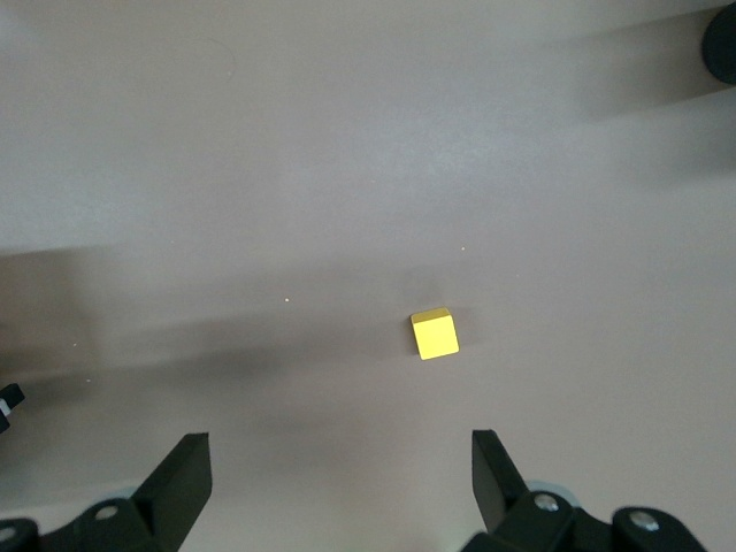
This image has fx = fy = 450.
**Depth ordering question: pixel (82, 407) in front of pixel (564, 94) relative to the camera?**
No.

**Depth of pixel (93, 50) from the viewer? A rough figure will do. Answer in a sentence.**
I'd say 0.56 m.

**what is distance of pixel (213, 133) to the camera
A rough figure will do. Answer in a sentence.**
The depth is 0.57 m.

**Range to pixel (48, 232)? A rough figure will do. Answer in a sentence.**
The depth is 0.60 m.

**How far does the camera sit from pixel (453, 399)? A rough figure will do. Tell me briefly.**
Somewhere near 0.62 m.

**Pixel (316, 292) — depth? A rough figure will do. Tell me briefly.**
Somewhere near 0.60 m.

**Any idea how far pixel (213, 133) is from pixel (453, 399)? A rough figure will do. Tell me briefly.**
Best guess: 0.48 m.

